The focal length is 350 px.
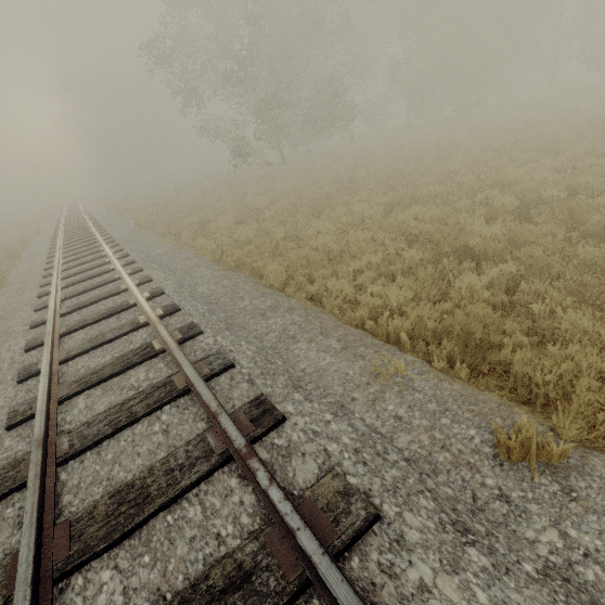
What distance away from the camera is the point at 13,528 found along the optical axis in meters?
2.98

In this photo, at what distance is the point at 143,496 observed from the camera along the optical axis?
2873 millimetres

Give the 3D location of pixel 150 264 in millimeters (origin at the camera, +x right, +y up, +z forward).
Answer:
(-4209, 1076, 9695)

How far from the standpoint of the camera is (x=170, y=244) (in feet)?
39.8

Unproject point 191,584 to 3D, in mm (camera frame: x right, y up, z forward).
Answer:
(-685, -1746, 2205)

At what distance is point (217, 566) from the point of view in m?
2.26

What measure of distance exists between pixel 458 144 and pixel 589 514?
18.3 meters

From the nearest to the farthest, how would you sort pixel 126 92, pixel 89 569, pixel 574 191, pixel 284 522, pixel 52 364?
pixel 284 522 < pixel 89 569 < pixel 52 364 < pixel 574 191 < pixel 126 92

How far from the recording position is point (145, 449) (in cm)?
340

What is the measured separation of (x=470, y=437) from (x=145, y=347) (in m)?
4.36

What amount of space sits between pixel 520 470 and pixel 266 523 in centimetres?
186

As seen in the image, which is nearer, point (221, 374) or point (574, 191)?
point (221, 374)

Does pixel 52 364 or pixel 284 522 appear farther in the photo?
pixel 52 364

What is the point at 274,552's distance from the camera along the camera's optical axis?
88.1 inches

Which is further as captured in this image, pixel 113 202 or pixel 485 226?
pixel 113 202

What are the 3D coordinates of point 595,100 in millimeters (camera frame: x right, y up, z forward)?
(17929, 12359, 20502)

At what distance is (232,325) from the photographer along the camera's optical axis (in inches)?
213

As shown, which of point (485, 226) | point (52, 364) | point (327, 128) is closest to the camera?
point (52, 364)

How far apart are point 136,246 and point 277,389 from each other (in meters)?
10.8

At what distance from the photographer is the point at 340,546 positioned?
2.18 m

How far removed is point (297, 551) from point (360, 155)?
958 inches

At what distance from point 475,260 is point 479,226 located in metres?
1.63
